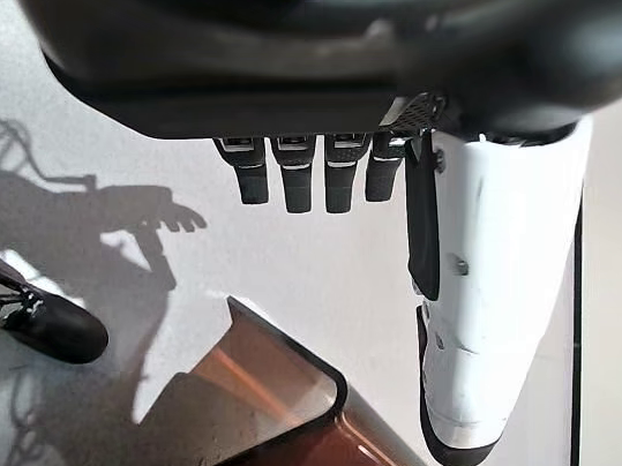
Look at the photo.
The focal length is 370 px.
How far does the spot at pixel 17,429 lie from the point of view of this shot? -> 446 millimetres
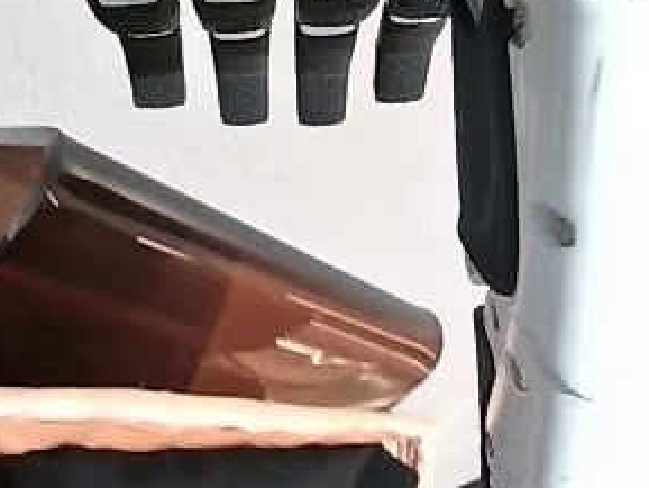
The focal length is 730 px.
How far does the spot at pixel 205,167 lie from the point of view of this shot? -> 728 millimetres
